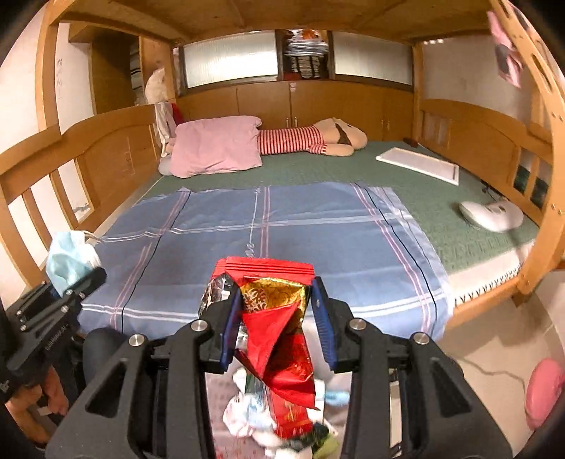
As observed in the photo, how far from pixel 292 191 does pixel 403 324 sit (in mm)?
588

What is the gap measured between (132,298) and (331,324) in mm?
505

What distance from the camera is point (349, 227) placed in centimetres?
58.1

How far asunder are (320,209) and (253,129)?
2.505ft

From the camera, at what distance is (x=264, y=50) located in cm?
119.7

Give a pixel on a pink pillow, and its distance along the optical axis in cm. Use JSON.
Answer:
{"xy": [215, 144], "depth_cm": 106.0}

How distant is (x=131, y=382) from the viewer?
4.2 cm

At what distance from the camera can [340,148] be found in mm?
1148

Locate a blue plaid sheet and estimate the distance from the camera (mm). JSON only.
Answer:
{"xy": [282, 232], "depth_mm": 587}

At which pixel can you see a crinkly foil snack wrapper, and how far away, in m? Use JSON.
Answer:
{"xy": [278, 317], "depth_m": 0.108}

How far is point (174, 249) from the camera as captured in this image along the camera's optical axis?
55.0 cm

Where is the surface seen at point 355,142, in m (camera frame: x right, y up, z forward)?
(0.453, 0.525, 1.182)

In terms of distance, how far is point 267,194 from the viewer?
790 millimetres

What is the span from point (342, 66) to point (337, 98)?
0.280 meters

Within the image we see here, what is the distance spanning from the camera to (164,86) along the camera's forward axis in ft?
3.846

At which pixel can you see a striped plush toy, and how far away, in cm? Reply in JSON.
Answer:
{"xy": [307, 139], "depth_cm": 119.6}

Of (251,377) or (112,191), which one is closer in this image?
(251,377)

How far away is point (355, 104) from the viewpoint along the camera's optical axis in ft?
4.508

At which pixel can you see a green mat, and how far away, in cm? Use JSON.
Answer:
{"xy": [441, 197], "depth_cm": 70.7}

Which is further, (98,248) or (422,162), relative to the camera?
(422,162)

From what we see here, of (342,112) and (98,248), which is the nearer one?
(98,248)

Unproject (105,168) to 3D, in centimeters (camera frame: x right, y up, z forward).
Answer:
(-73.9, 25.8, 67.5)
